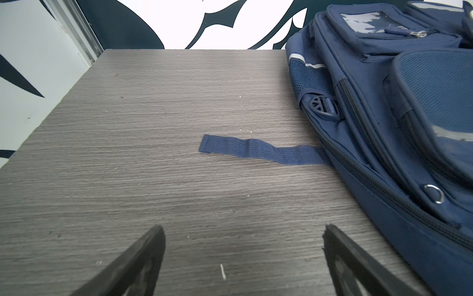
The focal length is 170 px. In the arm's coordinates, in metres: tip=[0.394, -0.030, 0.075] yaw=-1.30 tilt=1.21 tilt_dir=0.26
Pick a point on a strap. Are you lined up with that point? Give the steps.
Strap: at (252, 148)
Where the gripper would land if lowered straight down: (237, 257)
Offset right in the image ≈ 0.017 m
Offset up in the image ≈ 0.104 m
Image right, in the arm's axes = (cos(yaw), sin(yaw)) = (cos(-1.30), sin(-1.30)) = (0.267, -0.964)
Image up, in the arm's axes = (-sin(yaw), cos(yaw)) = (0.964, 0.267)
Move = offset right × image right + offset up × image up = 0.017 × (0.267, -0.964) + 0.104 × (0.964, 0.267) = (0.105, 0.011) m
Goal = tip + move = (0.394, -0.030) + (0.105, 0.011) = (0.499, -0.019) m
Distance to move = √(0.105² + 0.011²) = 0.106 m
Lined up (within 0.02 m)? 0.106 ≥ 0.02, so no
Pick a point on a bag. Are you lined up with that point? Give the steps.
Bag: at (381, 90)
Where the gripper would land if lowered straight down: (237, 257)
Offset right in the image ≈ 0.159 m
Offset up in the image ≈ 0.139 m
Image right, in the arm's axes = (cos(yaw), sin(yaw)) = (cos(-1.30), sin(-1.30)) = (0.267, -0.964)
Image up, in the arm's axes = (-sin(yaw), cos(yaw)) = (0.964, 0.267)
Move = offset right × image right + offset up × image up = 0.159 × (0.267, -0.964) + 0.139 × (0.964, 0.267) = (0.176, -0.116) m
Goal = tip + move = (0.394, -0.030) + (0.176, -0.116) = (0.570, -0.146) m
Distance to move = √(0.176² + (-0.116)²) = 0.211 m
Lined up (within 0.02 m)? 0.211 ≥ 0.02, so no
